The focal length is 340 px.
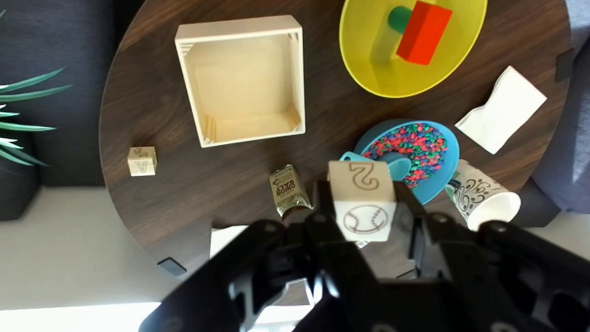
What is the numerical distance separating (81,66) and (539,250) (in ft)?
3.801

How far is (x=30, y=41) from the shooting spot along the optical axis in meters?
0.906

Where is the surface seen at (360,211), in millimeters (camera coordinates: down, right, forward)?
(20, 28, 152)

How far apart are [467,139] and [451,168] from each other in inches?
3.62

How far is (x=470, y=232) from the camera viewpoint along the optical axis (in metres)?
0.127

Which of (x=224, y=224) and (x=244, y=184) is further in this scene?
(x=224, y=224)

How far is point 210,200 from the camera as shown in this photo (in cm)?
54.8

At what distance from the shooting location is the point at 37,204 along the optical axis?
116.7 centimetres

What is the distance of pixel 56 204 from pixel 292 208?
111.0 centimetres

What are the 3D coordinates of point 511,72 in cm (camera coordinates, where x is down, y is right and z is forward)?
(-14.6, 32.8, 51.9)

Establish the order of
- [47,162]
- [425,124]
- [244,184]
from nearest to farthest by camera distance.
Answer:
1. [425,124]
2. [244,184]
3. [47,162]

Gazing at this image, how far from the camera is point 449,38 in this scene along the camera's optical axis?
0.428 meters

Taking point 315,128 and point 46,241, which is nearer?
point 315,128

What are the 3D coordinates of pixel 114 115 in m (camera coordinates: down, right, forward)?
(-0.066, -0.235, 0.435)

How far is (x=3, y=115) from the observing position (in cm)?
76.0

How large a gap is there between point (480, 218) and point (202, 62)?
48.3 centimetres

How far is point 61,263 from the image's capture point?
39.97 inches

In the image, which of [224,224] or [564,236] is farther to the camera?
[564,236]

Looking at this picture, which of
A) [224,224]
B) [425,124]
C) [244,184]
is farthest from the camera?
[224,224]

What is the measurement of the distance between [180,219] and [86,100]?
2.345ft

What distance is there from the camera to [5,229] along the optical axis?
1066 mm

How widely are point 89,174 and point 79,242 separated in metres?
0.249

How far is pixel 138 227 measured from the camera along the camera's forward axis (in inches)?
21.61
